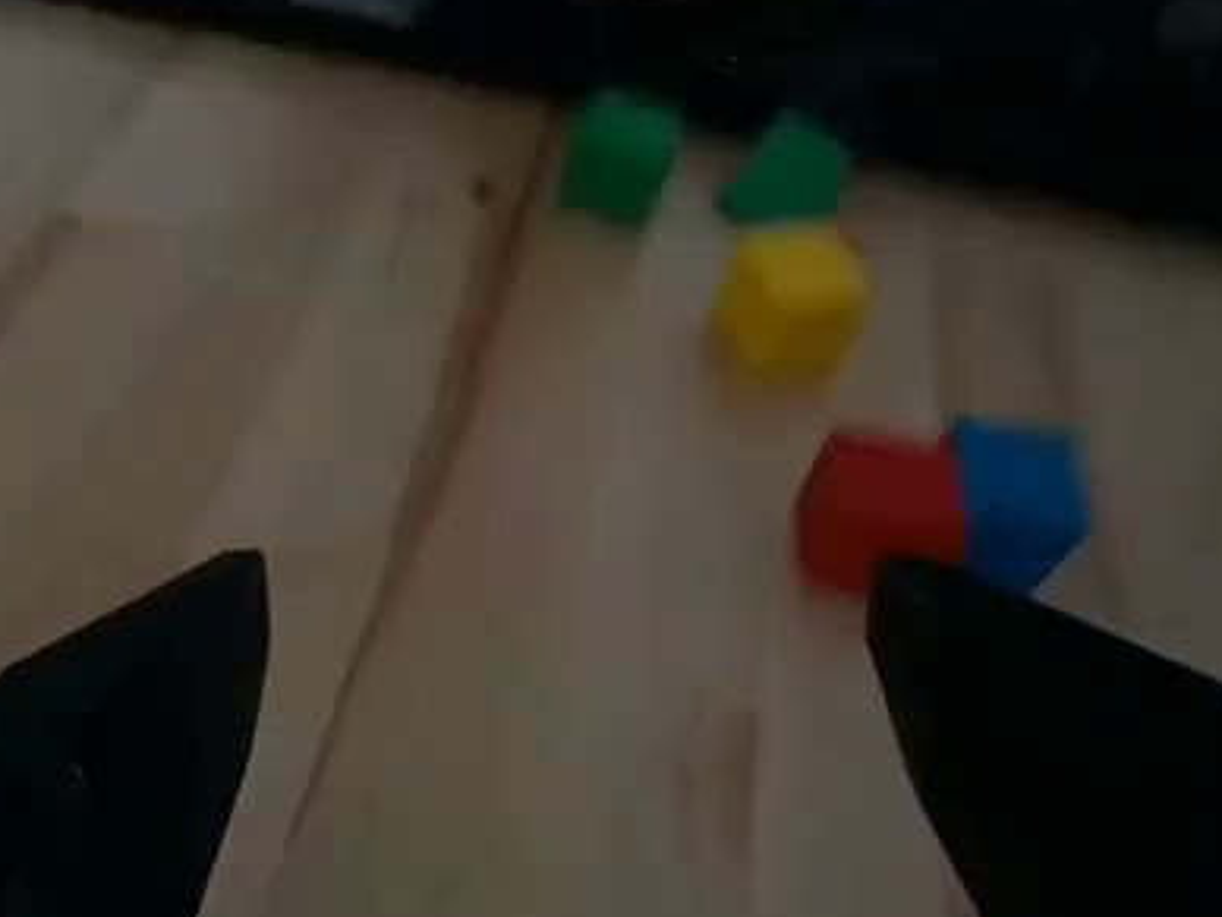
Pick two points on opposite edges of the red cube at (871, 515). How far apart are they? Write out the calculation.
Real size ≈ 3.9 cm
Edge pixels: (795, 515), (962, 515)
Size in pixels = 962 - 795 = 167 px
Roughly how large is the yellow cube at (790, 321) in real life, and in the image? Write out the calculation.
Real size ≈ 4.3 cm
Edge pixels: (790, 225), (790, 373)
Size in pixels = 373 - 225 = 148 px
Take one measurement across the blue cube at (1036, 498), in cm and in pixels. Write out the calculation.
Real size ≈ 2.9 cm
Edge pixels: (966, 509), (1084, 492)
Size in pixels = √((1084 - 966)² + (509 - 492)²) = 119 px
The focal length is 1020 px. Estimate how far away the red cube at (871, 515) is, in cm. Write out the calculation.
Depth = focal length × real size / size in pixels = 1020 × 3.9 / 167 = 23.8 cm
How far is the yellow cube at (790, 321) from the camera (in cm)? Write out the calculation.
Depth = focal length × real size / size in pixels = 1020 × 4.3 / 148 = 29.6 cm
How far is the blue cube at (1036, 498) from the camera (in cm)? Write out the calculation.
Depth = focal length × real size / size in pixels = 1020 × 2.9 / 119 = 24.9 cm
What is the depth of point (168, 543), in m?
0.250
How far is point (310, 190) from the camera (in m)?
0.344
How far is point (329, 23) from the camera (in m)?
0.387
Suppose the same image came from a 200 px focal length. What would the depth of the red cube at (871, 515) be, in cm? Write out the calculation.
Depth = focal length × real size / size in pixels = 200 × 3.9 / 167 = 4.7 cm
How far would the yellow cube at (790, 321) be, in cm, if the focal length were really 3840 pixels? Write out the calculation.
Depth = focal length × real size / size in pixels = 3840 × 4.3 / 148 = 111.6 cm
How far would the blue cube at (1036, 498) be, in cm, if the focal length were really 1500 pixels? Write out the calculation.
Depth = focal length × real size / size in pixels = 1500 × 2.9 / 119 = 36.6 cm
